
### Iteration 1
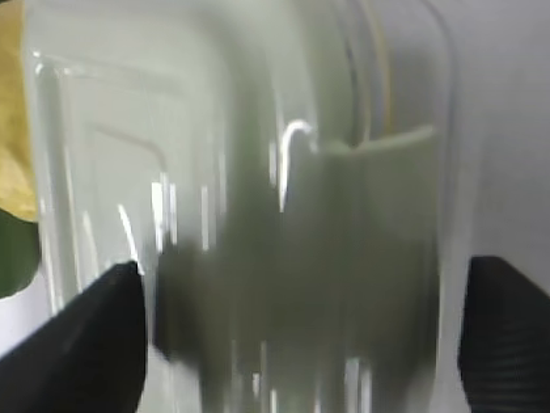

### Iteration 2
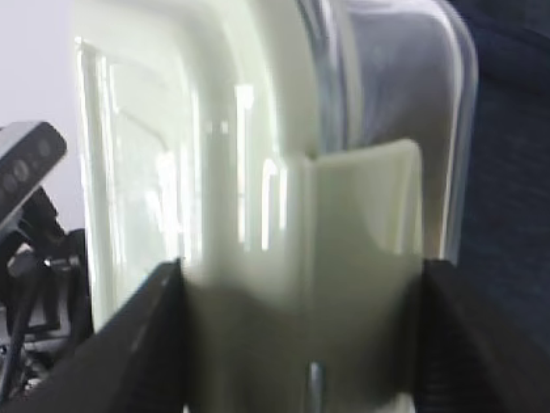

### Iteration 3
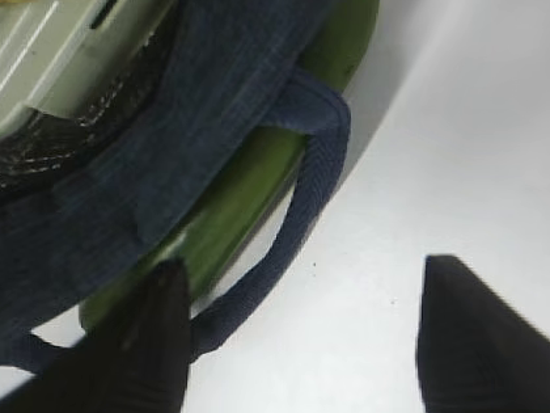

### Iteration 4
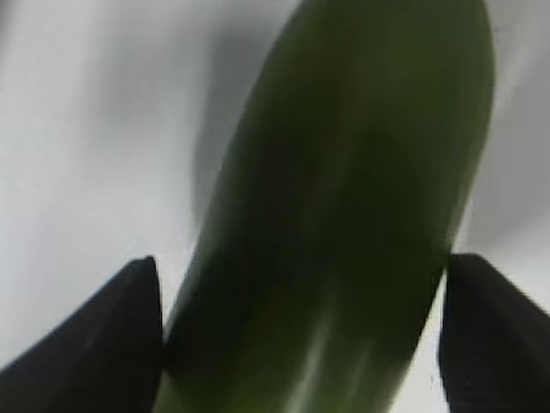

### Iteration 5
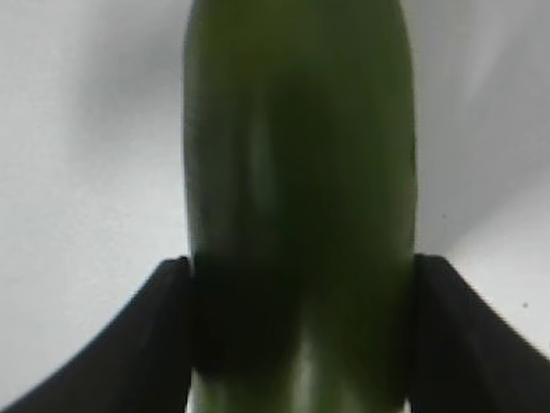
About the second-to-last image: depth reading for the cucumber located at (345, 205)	10.7 centimeters
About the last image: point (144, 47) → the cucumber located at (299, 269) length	6.1 centimeters
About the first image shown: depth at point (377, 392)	10.5 centimeters
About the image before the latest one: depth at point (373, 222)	10.8 centimeters
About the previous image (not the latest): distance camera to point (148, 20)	13.4 centimeters
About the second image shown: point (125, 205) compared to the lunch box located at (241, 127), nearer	the lunch box located at (241, 127)
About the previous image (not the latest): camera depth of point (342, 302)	10.7 centimeters
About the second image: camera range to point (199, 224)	10.2 centimeters
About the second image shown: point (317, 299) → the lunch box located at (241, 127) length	2.8 centimeters
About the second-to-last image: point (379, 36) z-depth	10.8 centimeters
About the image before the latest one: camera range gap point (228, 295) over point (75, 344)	2.3 centimeters
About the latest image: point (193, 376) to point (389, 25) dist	6.8 centimeters
